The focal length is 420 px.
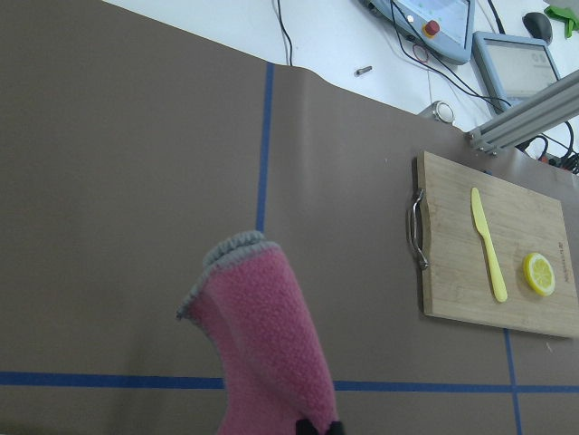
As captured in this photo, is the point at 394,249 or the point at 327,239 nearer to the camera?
the point at 327,239

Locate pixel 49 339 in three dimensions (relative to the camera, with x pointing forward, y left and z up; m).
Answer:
(0.354, 0.203, -0.101)

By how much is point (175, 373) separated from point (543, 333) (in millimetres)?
547

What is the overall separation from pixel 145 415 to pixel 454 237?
451 millimetres

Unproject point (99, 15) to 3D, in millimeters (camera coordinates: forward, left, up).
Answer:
(466, 212, 226)

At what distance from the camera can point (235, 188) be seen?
47.9 cm

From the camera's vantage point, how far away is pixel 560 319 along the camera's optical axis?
0.656m

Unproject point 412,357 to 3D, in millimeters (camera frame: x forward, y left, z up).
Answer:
(521, -151, -170)

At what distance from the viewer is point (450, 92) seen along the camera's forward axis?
90.6 cm

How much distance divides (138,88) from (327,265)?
0.958ft

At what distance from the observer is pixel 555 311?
656 millimetres

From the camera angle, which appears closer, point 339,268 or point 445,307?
point 339,268

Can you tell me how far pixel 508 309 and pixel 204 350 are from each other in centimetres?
44.5

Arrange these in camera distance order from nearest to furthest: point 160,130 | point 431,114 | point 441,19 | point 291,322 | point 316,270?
1. point 291,322
2. point 160,130
3. point 316,270
4. point 431,114
5. point 441,19

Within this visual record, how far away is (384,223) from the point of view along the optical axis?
0.565 m

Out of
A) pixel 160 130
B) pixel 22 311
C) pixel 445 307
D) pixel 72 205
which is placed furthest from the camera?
pixel 445 307

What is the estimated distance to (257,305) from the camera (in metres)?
0.182

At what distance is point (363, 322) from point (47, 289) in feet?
1.098

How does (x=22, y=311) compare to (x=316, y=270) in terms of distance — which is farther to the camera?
(x=316, y=270)

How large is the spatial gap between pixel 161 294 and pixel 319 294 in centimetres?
17.9

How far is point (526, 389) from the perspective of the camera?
59.8 centimetres

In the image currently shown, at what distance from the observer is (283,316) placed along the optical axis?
18.1 cm

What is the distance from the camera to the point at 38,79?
41.4cm
